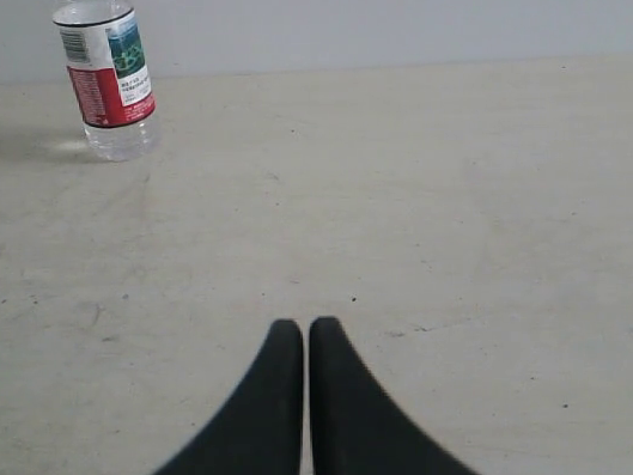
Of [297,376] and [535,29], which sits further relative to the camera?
[535,29]

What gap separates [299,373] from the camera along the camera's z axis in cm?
9.6

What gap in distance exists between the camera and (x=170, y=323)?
1.222 ft

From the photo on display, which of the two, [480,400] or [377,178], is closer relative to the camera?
[480,400]

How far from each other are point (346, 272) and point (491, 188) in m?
0.15

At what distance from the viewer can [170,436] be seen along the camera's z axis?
12.26 inches

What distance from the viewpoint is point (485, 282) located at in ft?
1.28

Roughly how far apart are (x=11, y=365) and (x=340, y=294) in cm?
20.1

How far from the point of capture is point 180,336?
0.36 m

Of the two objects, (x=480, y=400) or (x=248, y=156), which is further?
(x=248, y=156)

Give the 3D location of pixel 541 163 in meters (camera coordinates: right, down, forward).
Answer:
(0.190, -0.063, 0.501)

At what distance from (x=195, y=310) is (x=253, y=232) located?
0.08 meters

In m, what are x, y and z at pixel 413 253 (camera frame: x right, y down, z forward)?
(0.068, 0.011, 0.416)

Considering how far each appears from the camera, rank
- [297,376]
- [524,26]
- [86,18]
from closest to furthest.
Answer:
[297,376] < [86,18] < [524,26]

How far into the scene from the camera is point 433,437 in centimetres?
30.5

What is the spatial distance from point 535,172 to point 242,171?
0.25 meters

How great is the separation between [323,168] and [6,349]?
275mm

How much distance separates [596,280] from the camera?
0.39 metres

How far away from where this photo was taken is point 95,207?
474 millimetres

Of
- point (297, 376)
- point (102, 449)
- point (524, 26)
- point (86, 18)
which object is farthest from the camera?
point (524, 26)

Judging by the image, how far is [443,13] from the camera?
0.63 m

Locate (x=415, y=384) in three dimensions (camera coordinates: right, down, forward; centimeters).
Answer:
(5.4, 8.0, 32.9)

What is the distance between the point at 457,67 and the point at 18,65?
497 millimetres
